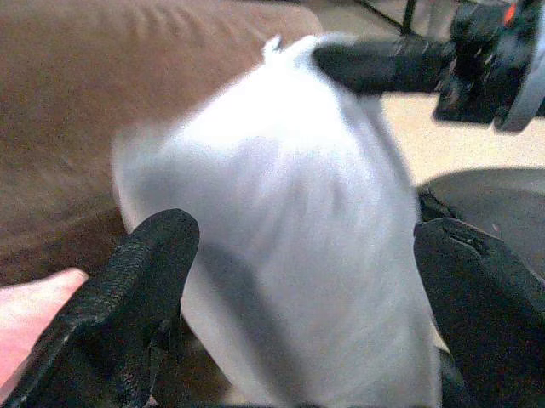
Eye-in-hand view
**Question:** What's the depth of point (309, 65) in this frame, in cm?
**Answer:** 19.9 centimetres

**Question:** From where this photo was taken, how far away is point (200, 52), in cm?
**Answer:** 28.2 centimetres

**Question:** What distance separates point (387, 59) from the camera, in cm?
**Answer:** 19.0 centimetres

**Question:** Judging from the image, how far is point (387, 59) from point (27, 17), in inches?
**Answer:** 12.4 inches

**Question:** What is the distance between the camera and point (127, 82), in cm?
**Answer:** 25.5 centimetres

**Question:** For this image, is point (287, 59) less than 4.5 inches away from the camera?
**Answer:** Nope

